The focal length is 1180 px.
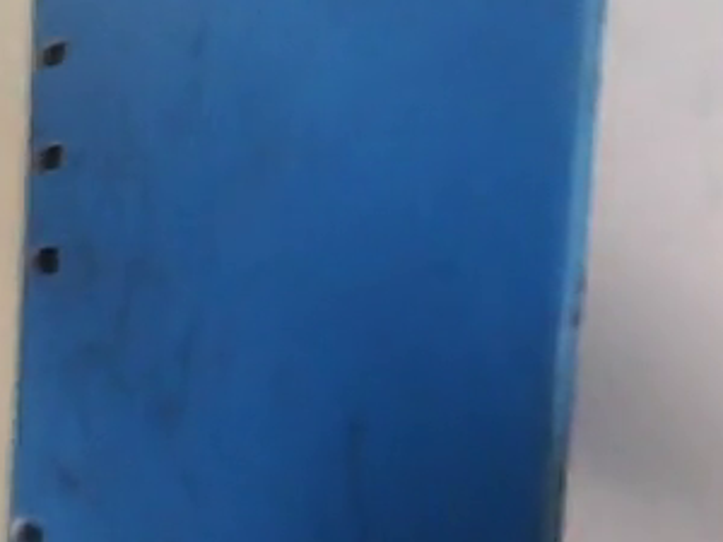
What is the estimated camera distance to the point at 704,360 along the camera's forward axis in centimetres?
14.7

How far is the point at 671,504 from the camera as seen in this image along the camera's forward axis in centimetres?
14.9

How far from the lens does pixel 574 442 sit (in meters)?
0.159

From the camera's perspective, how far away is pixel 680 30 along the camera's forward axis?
154 millimetres

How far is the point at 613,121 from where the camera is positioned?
6.30 inches

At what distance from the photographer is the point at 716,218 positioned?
14.8 centimetres

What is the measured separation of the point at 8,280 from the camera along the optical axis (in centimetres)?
27.5

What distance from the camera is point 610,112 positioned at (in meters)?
0.160
